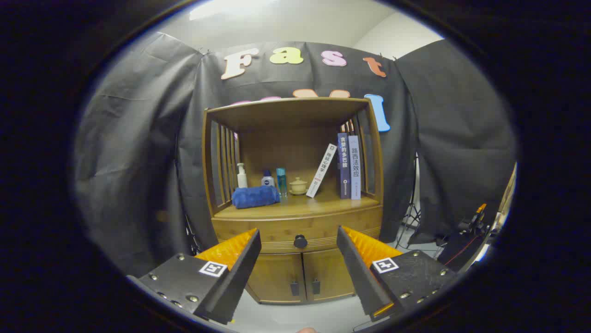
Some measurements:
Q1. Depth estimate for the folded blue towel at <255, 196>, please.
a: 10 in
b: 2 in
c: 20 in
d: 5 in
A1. c

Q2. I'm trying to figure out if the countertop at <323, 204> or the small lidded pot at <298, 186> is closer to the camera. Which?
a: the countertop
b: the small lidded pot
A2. a

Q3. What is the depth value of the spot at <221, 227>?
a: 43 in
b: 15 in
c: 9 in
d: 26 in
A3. b

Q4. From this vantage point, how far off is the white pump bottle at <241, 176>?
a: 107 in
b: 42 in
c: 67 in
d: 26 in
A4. d

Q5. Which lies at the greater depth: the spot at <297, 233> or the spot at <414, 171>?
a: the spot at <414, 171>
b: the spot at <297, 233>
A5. a

